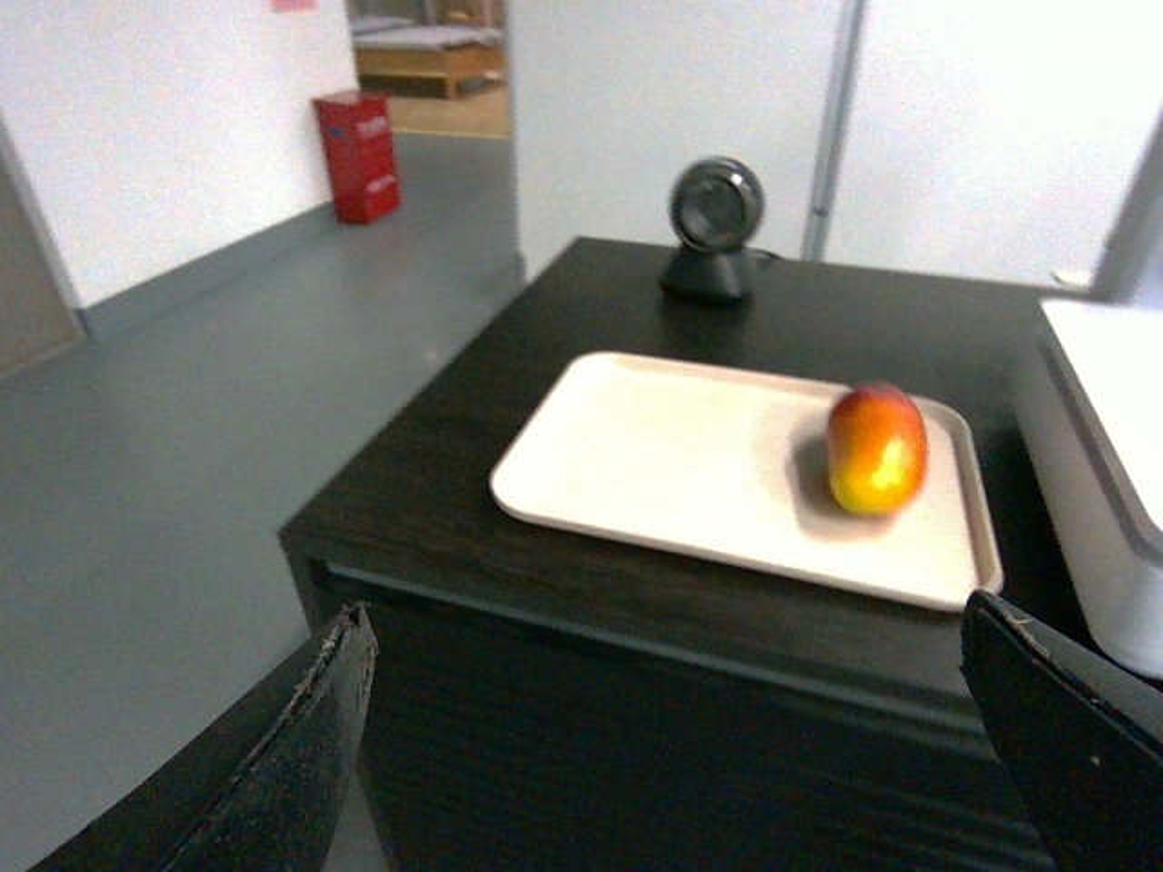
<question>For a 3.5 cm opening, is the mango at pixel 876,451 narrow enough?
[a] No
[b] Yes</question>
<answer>[a] No</answer>
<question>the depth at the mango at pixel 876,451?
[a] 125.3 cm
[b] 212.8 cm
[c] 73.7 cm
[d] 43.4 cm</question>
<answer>[d] 43.4 cm</answer>
